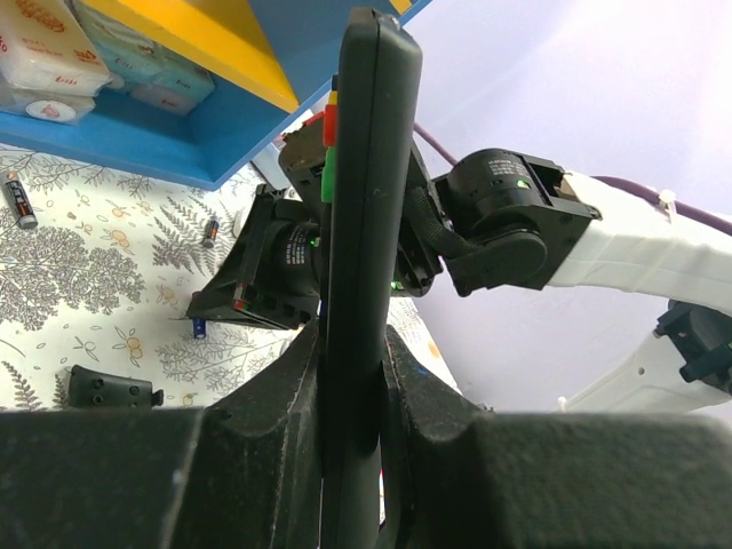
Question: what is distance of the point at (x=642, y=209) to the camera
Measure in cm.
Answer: 27.5 cm

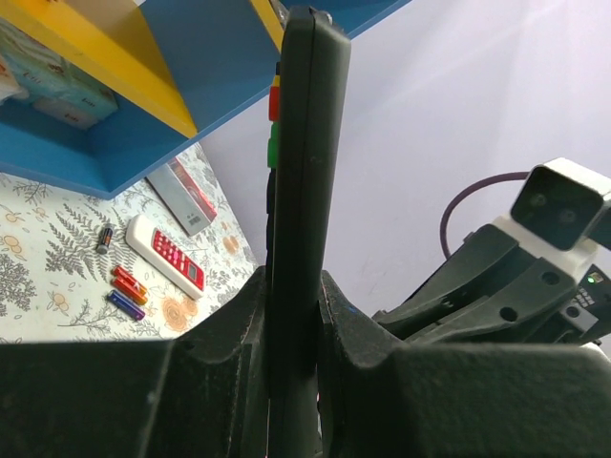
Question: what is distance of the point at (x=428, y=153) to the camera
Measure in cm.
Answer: 79.4 cm

